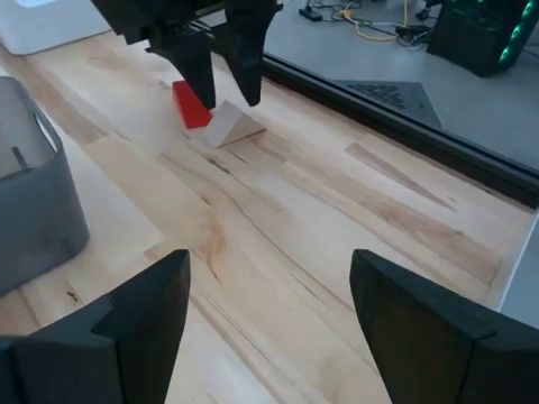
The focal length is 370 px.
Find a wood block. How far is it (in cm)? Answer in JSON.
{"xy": [231, 125], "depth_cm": 35.0}
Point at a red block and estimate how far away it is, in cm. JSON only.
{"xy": [194, 113], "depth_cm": 37.5}
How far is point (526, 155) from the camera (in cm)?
166.8
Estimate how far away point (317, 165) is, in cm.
32.5
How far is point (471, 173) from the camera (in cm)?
31.0
